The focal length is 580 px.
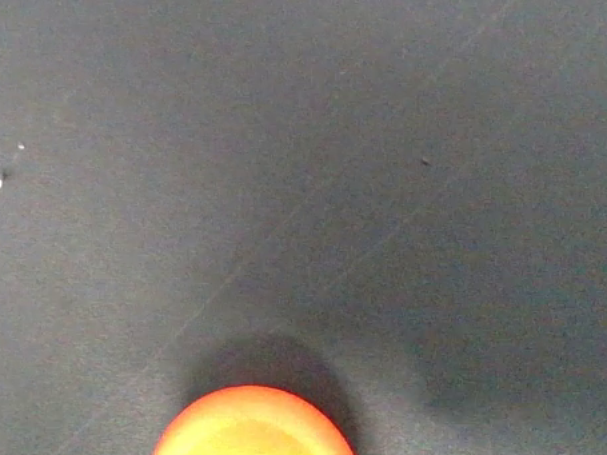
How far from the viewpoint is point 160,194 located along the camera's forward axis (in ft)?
0.501

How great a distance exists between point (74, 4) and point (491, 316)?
141 mm

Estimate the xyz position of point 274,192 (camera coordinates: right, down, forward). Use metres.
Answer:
(-0.008, -0.009, 0.150)

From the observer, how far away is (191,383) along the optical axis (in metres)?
0.148

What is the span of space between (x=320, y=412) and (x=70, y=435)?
0.231 ft

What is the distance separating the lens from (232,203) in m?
0.151

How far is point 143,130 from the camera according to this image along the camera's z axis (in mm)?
155

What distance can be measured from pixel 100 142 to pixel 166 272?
42mm

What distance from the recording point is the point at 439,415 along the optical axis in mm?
143

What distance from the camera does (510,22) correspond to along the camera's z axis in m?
0.150

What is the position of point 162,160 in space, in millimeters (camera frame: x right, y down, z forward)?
(-39, -18, 154)

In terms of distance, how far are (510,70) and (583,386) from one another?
7.6 centimetres

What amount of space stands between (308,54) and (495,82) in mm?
46

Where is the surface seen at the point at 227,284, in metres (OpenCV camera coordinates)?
(-0.020, 0.015, 0.149)

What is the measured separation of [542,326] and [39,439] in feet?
0.431

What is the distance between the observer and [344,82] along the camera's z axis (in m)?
0.152

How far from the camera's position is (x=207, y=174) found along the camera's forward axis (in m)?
0.152

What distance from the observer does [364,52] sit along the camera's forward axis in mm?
152
